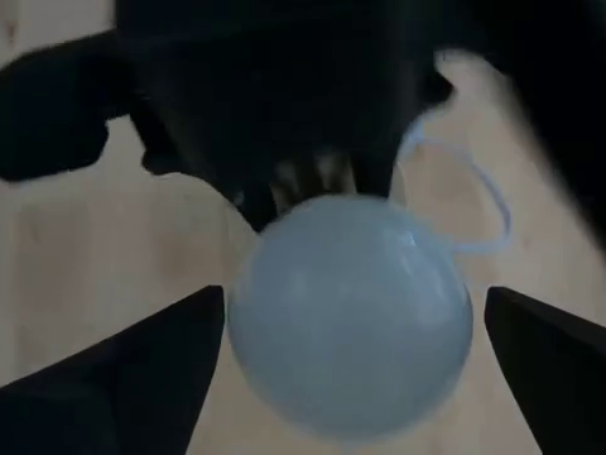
Operator: Depth to the spot at pixel (x=106, y=27), please. In cm, please.
Robot: 31.2 centimetres
Operator: Depth to the spot at pixel (x=244, y=234), please. In cm, please.
Robot: 30.0 centimetres
Operator: Depth to the spot at pixel (x=155, y=303), please. In cm, please.
Robot: 27.8 centimetres
Operator: Depth to the spot at pixel (x=173, y=89), please. In cm, please.
Robot: 6.6 centimetres
Operator: Depth to the spot at pixel (x=393, y=283), please. In cm, please.
Robot: 9.3 centimetres
Operator: Depth to the spot at pixel (x=493, y=185), please. In cm, please.
Robot: 35.2 centimetres
